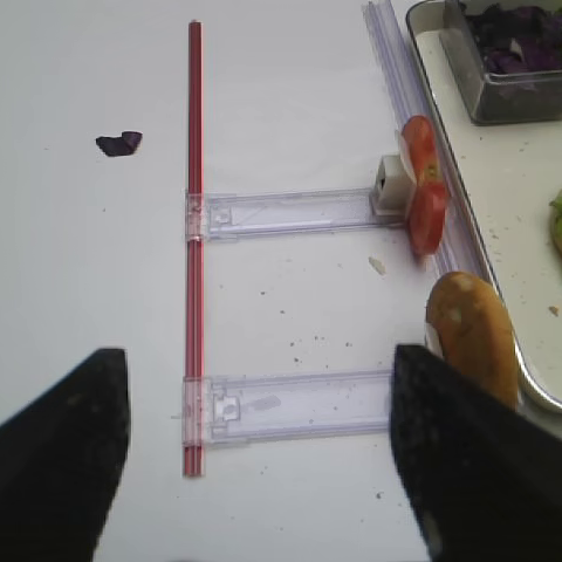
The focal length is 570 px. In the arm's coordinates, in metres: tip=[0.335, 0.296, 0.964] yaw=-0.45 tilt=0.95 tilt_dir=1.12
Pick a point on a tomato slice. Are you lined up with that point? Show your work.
Tomato slice: at (425, 223)
Spot straight below the gripper: (256, 531)
Gap right in the image: about 0.105 m
Gap up in the image: about 0.164 m
Image right, in the arm's axes = (cos(yaw), sin(yaw)) = (cos(-0.45), sin(-0.45)) = (0.900, -0.435)
Image up, in the arm's axes = (-sin(yaw), cos(yaw)) = (0.435, 0.900)
Move = gap right * image right + gap up * image up = 0.105 * (0.900, -0.435) + 0.164 * (0.435, 0.900) = (0.166, 0.102) m
Goal = tip + move = (0.335, 0.296) + (0.166, 0.102) = (0.501, 0.398) m
Length of the move = sqrt(0.166^2 + 0.102^2) = 0.195 m
Lined up (within 0.02 m)? 0.195 >= 0.02, so no
